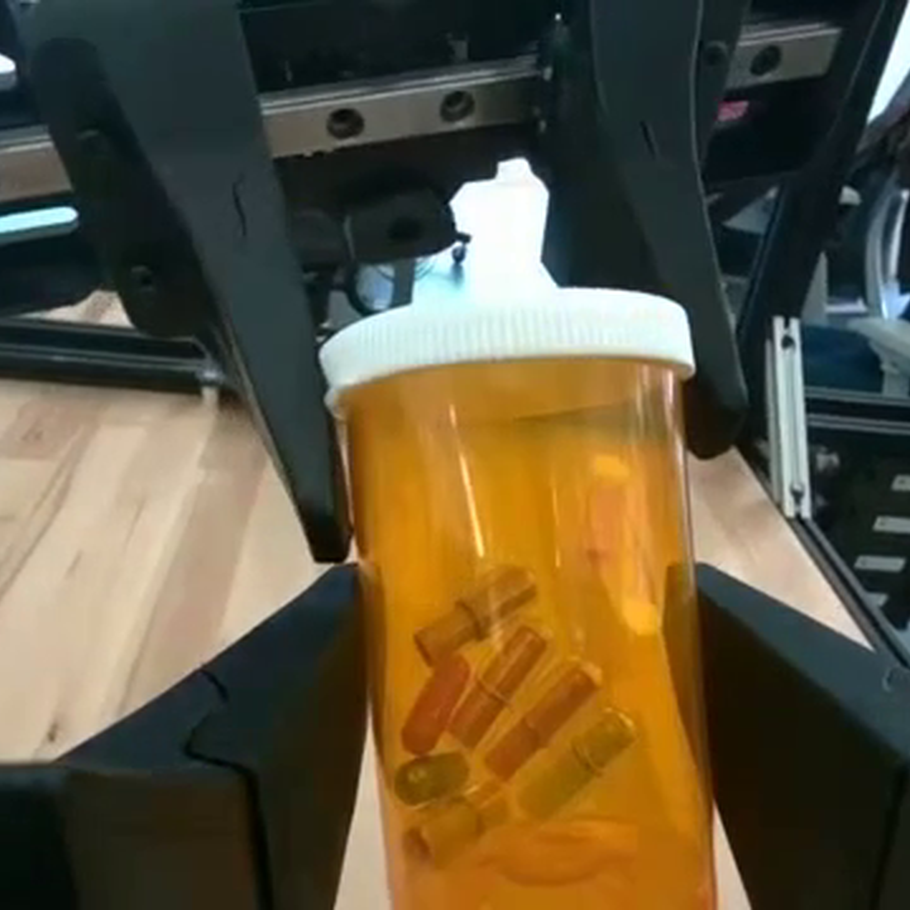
To face the small orange medicine bottle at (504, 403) head-on, the hand should translate 0.4 cm left and 3.2 cm up.
The side-to-side move that centers the gripper on the white cap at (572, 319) is 0.3 cm right.
